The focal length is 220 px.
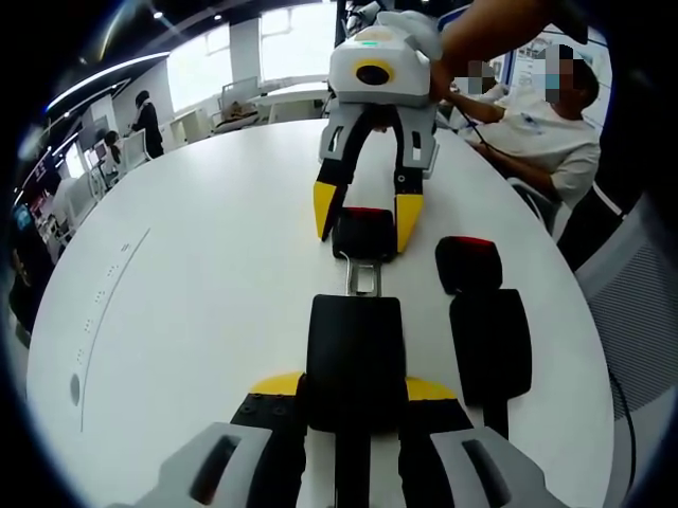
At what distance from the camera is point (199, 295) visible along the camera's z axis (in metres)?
0.156

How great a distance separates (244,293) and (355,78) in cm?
19.4

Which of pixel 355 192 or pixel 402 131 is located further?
pixel 355 192

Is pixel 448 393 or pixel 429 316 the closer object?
pixel 448 393

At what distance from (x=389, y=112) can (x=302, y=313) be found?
192 millimetres

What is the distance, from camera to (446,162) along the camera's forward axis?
333mm

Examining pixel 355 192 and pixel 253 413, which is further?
pixel 355 192

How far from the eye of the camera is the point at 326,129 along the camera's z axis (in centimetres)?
17.1

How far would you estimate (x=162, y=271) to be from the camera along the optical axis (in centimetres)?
17.0

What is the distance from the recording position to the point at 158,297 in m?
0.150

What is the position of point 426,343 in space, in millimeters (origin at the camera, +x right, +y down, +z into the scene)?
(52, 48, 138)

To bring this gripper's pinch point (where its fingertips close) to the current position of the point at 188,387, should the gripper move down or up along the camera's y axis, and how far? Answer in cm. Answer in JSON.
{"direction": "down", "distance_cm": 2.1}

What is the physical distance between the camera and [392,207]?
230mm

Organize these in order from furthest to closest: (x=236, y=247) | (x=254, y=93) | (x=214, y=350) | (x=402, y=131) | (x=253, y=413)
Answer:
(x=254, y=93) > (x=236, y=247) > (x=402, y=131) > (x=214, y=350) > (x=253, y=413)

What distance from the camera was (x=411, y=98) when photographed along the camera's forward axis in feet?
0.449

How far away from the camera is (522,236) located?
21.6cm

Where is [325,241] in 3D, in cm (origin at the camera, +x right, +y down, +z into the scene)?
(-2.0, -2.6, 19.5)

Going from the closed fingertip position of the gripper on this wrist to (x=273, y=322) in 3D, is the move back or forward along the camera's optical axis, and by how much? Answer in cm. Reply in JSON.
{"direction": "forward", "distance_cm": 3.0}

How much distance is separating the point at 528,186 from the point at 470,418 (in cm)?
86.0

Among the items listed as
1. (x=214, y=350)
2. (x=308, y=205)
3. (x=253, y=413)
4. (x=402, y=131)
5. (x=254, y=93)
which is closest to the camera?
(x=253, y=413)

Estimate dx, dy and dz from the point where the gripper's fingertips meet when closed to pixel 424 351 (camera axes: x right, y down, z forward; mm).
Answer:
(46, -6, 19)

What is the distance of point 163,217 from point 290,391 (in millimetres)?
306

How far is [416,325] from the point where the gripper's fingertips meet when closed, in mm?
57

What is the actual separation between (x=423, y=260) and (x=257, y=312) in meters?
0.138

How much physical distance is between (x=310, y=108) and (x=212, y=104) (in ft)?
9.510

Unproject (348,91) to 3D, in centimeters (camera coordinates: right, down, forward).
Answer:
(-0.1, -15.0, 14.2)

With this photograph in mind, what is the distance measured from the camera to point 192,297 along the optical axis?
0.153m
